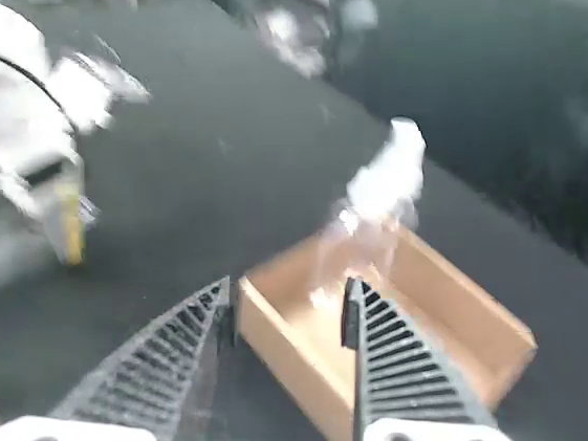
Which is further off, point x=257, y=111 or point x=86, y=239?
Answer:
Point x=257, y=111
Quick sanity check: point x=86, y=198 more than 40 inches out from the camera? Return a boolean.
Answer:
False
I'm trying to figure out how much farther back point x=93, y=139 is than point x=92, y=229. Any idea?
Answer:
3.0 inches
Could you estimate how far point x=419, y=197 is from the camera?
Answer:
19.9 inches
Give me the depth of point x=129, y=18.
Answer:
26.1 inches
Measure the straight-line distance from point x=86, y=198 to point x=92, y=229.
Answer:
1.5 inches
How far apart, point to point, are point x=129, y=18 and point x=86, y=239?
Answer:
16.5 inches
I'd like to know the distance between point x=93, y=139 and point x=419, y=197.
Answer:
13.4 inches
